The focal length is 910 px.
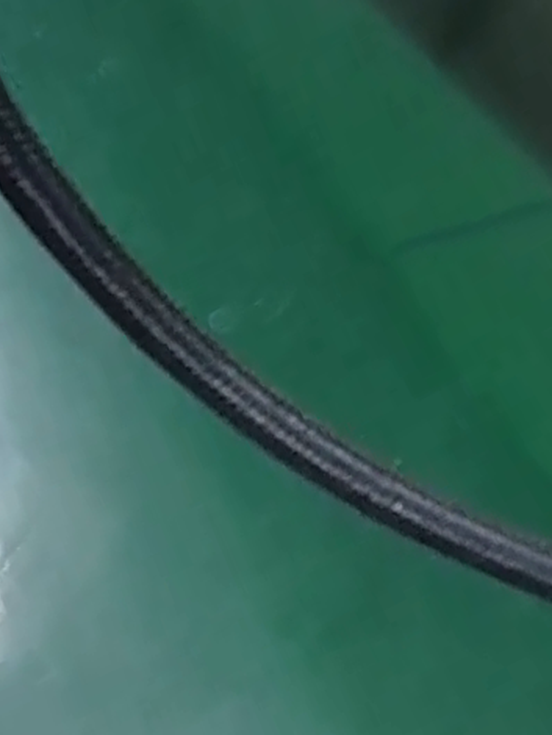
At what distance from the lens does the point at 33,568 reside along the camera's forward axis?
29.5 centimetres

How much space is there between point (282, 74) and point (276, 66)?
0.034 feet

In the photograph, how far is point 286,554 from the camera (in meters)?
0.31

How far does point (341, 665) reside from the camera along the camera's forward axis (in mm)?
295

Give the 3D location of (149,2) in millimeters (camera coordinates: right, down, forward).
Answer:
(-92, -269, 638)

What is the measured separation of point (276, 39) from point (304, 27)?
0.03 m

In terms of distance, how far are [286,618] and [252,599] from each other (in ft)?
0.04

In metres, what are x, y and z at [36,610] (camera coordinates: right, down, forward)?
(-0.075, 0.074, 0.289)

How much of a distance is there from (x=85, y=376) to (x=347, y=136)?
55.3 centimetres

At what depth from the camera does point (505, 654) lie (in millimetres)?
306

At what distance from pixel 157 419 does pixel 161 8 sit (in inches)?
17.24

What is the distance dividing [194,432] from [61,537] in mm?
56

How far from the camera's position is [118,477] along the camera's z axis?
310 millimetres

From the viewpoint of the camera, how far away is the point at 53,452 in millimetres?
315

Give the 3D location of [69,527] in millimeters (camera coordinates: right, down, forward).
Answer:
(-67, 51, 301)

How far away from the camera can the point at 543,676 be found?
0.30 metres

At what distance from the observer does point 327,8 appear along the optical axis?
2.328 feet

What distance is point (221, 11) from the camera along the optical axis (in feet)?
2.21
